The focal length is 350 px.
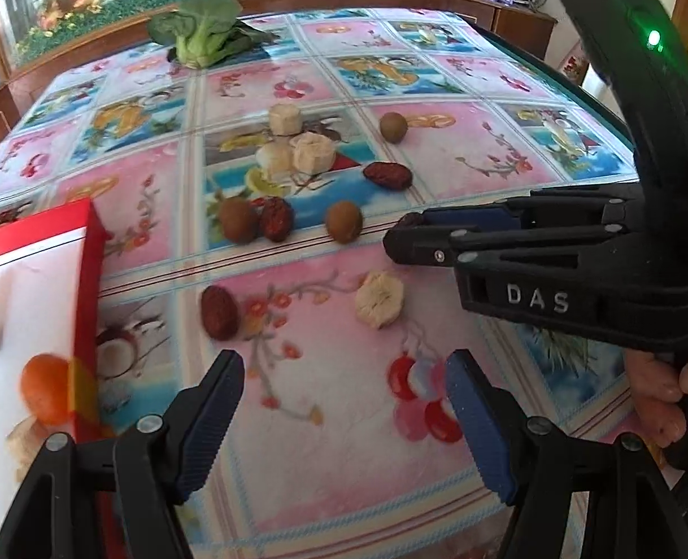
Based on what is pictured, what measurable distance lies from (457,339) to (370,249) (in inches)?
2.59

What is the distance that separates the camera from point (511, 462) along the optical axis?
64 mm

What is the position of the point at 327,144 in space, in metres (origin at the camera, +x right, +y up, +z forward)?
(-0.011, 0.089, 0.217)

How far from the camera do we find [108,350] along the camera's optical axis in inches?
5.66

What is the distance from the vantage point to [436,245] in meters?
0.143

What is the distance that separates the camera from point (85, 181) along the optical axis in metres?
0.218

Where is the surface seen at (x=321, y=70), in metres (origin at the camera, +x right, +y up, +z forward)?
(-0.024, 0.225, 0.326)

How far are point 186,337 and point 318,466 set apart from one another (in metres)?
0.085

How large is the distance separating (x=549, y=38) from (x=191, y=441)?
186.4 cm

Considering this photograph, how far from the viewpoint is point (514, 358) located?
149mm

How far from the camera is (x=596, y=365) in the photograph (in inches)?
5.68

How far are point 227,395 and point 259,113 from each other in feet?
0.808

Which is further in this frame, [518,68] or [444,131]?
[518,68]

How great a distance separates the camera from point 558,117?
0.306 metres

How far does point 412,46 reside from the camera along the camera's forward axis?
401mm

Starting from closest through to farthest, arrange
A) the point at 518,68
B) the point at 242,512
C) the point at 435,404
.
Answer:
the point at 242,512
the point at 435,404
the point at 518,68

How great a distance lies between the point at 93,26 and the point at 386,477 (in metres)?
1.413

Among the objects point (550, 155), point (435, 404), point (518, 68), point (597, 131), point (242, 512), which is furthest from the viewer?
point (518, 68)

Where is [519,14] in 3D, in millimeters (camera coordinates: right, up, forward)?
(743, 1106, 1001)

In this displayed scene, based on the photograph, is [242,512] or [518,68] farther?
[518,68]

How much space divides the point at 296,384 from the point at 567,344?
13.7cm

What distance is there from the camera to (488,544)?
99mm

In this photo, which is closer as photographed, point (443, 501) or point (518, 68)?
point (443, 501)
